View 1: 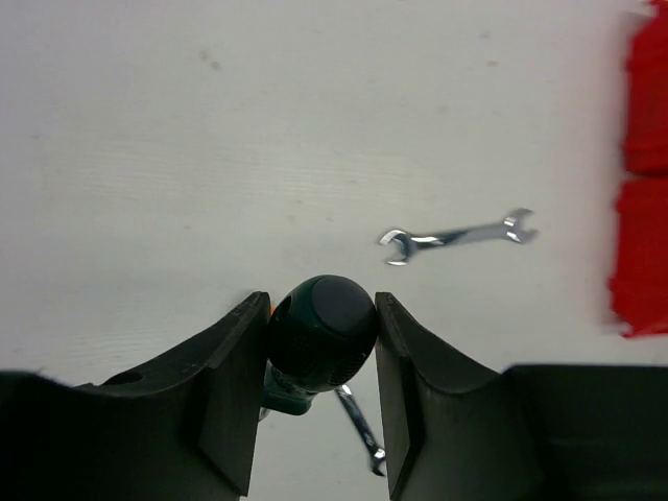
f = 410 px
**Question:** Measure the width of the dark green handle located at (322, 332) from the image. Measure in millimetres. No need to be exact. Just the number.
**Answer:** 33

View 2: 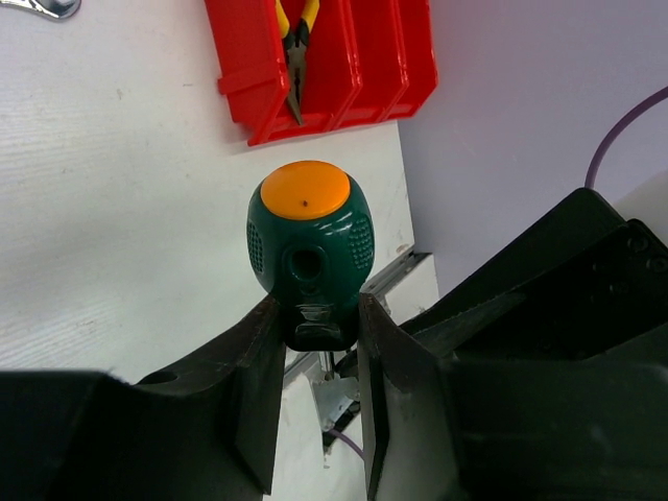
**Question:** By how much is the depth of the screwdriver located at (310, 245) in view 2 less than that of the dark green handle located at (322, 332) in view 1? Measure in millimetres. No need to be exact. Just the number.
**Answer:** 28

